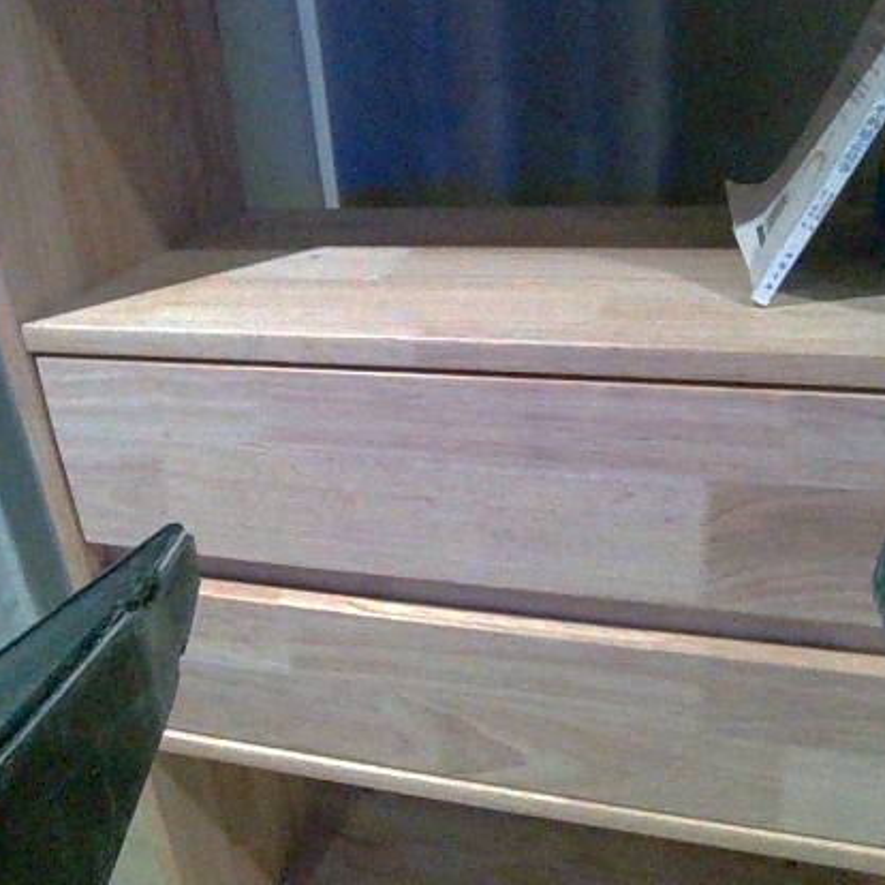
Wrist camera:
How far from the tips of my gripper is the paperback @ (879, 82)? In centimeters, please. Digits only.
39.0
